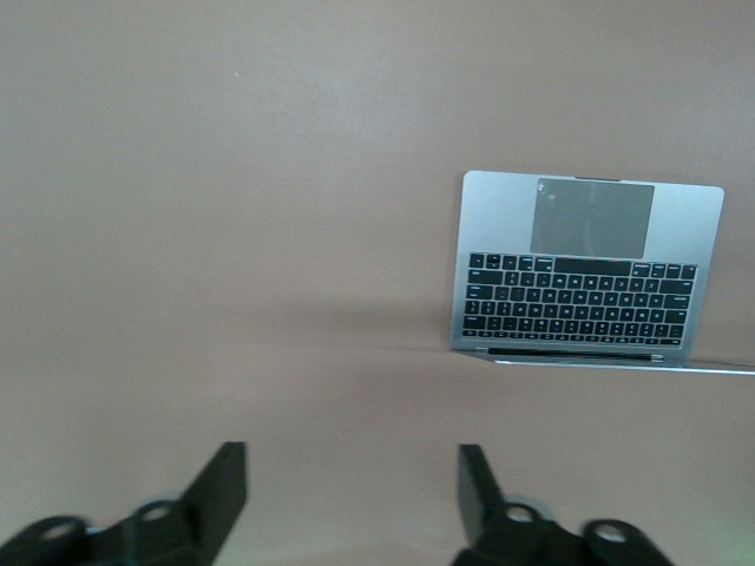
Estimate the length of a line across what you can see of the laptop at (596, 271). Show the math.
Real size ≈ 30.1 cm
Edges: (457, 265), (706, 276)
Size in the image = √((706 − 457)² + (276 − 265)²) = 249 px
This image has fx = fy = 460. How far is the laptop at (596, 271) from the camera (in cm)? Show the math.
Depth = focal length × real size / size in the image = 460 × 30.1 / 249 = 55.6 cm
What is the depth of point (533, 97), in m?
0.496
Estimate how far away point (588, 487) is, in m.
0.599
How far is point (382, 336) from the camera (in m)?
0.547
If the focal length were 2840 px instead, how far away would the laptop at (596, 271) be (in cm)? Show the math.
Depth = focal length × real size / size in the image = 2840 × 30.1 / 249 = 343.3 cm
